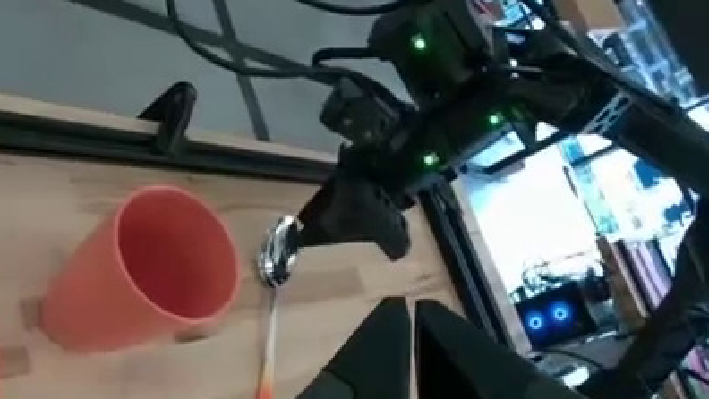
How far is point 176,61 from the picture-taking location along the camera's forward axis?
1862mm

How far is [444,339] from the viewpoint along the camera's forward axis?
0.084 m

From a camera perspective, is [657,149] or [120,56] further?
[120,56]

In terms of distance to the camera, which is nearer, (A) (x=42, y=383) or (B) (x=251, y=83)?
(A) (x=42, y=383)

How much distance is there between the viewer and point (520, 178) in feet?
12.360

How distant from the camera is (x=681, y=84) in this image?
368.1 cm

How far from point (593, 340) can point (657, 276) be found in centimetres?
34.5

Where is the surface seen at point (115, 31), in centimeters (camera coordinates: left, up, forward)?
(68.9, 48.5, 170.5)

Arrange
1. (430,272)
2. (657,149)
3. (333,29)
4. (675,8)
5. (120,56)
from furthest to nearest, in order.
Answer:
(675,8) > (333,29) > (120,56) > (430,272) > (657,149)

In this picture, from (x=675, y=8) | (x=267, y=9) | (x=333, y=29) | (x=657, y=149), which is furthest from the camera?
(x=675, y=8)

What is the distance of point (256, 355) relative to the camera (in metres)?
0.452

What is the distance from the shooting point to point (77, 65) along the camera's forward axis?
154.2 centimetres

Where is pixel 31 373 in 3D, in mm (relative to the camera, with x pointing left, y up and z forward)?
(179, -97, 319)

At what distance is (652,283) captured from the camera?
2040 millimetres

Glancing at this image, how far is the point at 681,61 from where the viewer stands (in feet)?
12.071

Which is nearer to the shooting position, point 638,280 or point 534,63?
point 534,63

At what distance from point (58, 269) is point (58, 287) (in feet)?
0.139

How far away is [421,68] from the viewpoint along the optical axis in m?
0.431

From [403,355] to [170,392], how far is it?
0.344 m

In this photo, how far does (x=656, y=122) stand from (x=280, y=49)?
2118 millimetres

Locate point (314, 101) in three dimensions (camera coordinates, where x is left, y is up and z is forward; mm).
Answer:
(167, 409, 2450)

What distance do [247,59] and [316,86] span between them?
38.6 centimetres

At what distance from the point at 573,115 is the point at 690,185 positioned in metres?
0.132
